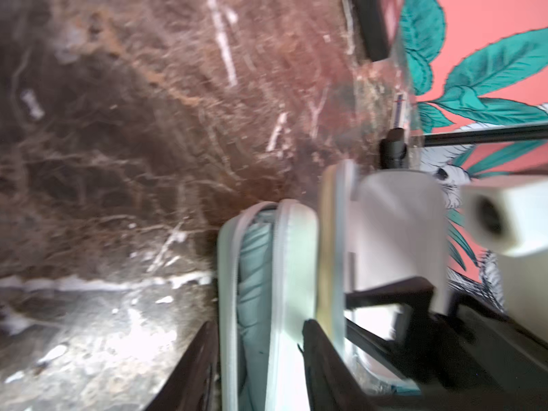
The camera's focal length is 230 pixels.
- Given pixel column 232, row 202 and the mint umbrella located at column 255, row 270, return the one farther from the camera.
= pixel column 232, row 202
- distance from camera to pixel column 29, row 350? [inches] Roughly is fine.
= 3
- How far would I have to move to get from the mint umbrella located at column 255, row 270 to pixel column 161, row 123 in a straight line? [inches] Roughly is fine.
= 4
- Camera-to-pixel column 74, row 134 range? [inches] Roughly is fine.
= 4
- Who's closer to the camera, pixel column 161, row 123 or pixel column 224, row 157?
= pixel column 161, row 123
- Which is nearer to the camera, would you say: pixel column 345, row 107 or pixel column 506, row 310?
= pixel column 506, row 310
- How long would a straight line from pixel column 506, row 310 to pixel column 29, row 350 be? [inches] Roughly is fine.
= 9
